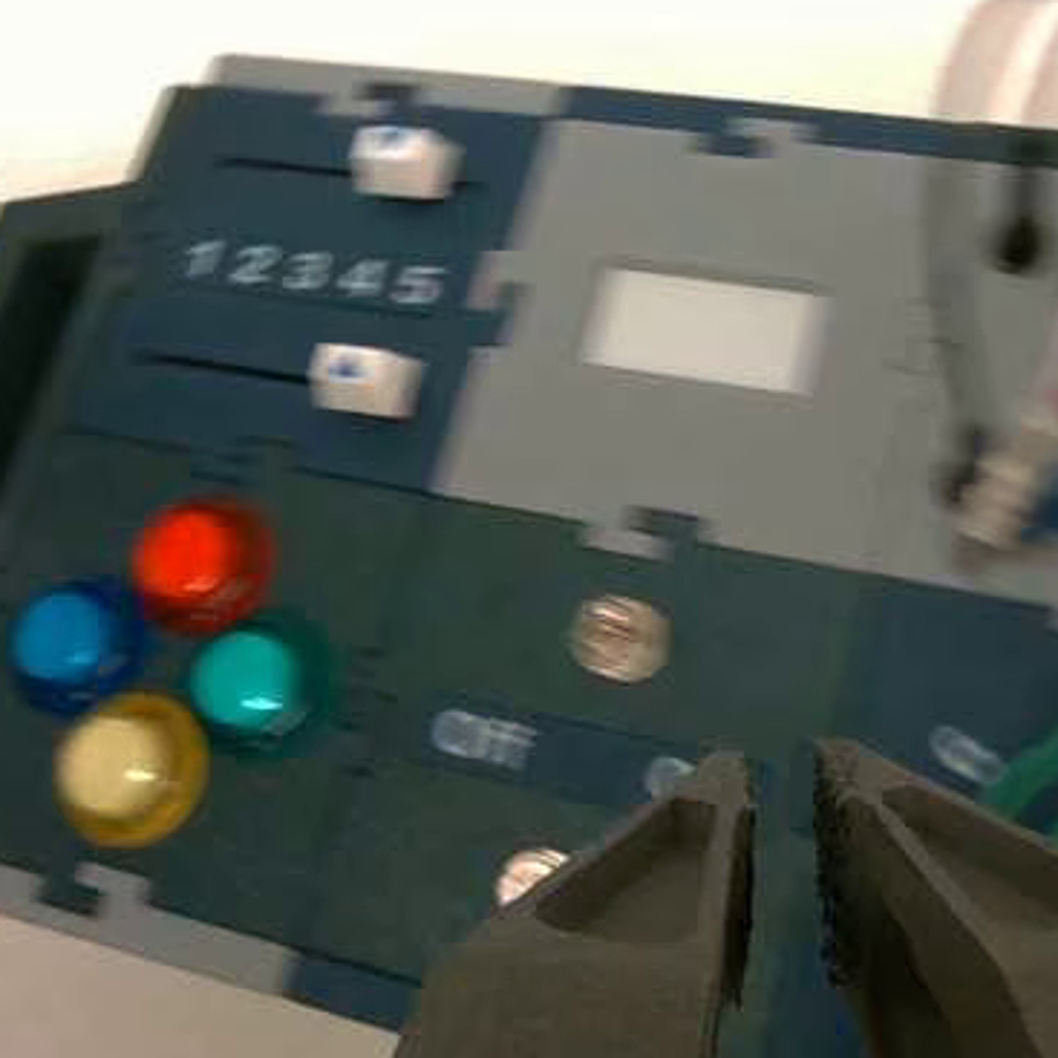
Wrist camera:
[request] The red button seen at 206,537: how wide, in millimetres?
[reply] 30 mm
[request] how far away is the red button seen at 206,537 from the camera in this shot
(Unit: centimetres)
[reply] 27.0 cm
